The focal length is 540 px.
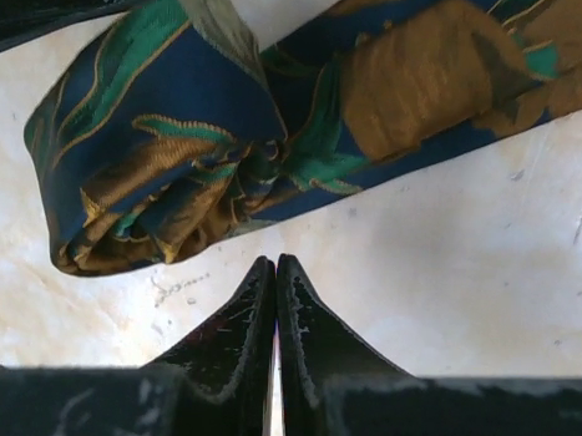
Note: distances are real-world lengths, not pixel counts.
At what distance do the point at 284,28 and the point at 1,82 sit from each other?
0.406ft

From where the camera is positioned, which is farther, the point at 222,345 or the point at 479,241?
the point at 479,241

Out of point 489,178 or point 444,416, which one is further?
point 489,178

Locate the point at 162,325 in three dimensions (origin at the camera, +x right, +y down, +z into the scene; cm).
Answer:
(-5.2, 4.4, 22.2)

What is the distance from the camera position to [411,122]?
0.145 meters

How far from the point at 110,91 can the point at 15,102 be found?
0.376 feet

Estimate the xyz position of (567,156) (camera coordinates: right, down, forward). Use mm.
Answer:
(76, -17, 146)

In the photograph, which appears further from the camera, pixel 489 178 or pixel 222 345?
pixel 489 178

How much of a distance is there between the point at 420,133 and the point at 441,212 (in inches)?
1.16

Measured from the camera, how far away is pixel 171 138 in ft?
0.378

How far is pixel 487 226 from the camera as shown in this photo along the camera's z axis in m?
0.161

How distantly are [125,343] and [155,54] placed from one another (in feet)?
0.505

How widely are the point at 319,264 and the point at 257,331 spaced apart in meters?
0.095

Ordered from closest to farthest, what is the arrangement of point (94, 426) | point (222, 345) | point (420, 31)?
point (94, 426) → point (222, 345) → point (420, 31)

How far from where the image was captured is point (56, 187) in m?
0.134

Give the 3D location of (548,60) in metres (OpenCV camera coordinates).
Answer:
(0.061, -0.038, 0.126)

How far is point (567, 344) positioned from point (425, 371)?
4.6 centimetres

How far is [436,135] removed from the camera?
148mm

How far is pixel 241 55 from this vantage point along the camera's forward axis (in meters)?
0.123

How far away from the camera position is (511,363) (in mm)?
173

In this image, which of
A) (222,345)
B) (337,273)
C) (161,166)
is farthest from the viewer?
(337,273)

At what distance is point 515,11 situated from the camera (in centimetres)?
12.7

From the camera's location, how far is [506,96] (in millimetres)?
133
